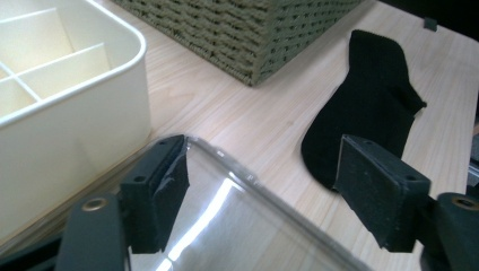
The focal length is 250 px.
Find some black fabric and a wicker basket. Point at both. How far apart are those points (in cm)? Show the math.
Black fabric: pixel (374, 104), depth ≈ 24.7 cm
Wicker basket: pixel (249, 34), depth ≈ 21.0 cm
Gap in the image plane ≈ 14.0 cm
Depth gap = 24.7 − 21.0 = 3.7 cm
Total distance = √(gap in the image plane² + depth gap²) = √(14.0² + 3.7²) = 14.5 cm
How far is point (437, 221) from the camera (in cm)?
6.1
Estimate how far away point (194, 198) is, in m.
0.166
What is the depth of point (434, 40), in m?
0.380
